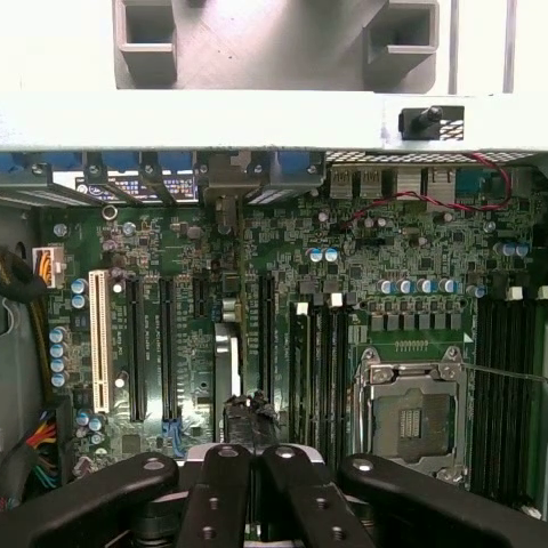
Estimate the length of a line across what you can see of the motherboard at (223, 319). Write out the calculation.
True size ≈ 27.5 cm
Edge pixels: (48, 315), (477, 327)
Size in pixels = √((477 - 48)² + (327 - 315)²) = 429 px
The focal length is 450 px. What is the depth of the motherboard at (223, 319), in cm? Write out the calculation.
Depth = focal length × true size / size in pixels = 450 × 27.5 / 429 = 28.8 cm
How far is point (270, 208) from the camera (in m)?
0.279
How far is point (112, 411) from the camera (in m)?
0.283
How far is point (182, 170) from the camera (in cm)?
16.5
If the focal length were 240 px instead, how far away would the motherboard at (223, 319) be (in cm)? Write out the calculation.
Depth = focal length × true size / size in pixels = 240 × 27.5 / 429 = 15.4 cm
